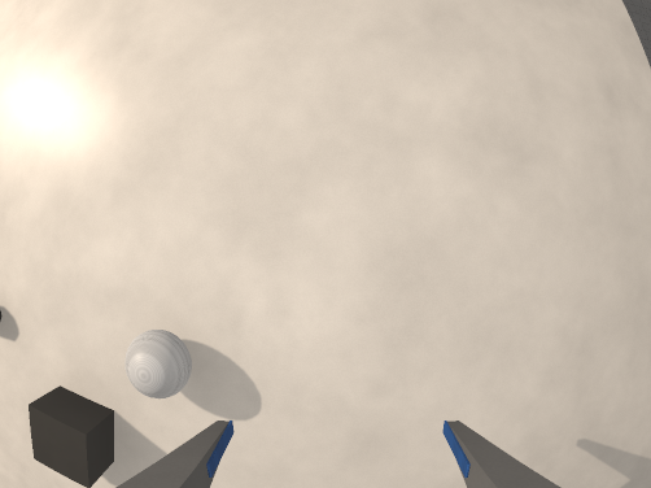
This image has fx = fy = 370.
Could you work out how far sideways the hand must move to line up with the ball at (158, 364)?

Left: 9.4 cm

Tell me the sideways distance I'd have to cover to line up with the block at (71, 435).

Left: 16.8 cm

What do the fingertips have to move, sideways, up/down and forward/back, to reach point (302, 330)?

Left: 2.1 cm, up: 1.1 cm, forward: 9.2 cm

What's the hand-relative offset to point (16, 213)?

Left: 23.8 cm, up: 9.1 cm, forward: 8.8 cm

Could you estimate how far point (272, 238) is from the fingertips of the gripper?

~11.9 cm

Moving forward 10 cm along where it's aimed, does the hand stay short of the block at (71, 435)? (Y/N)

N

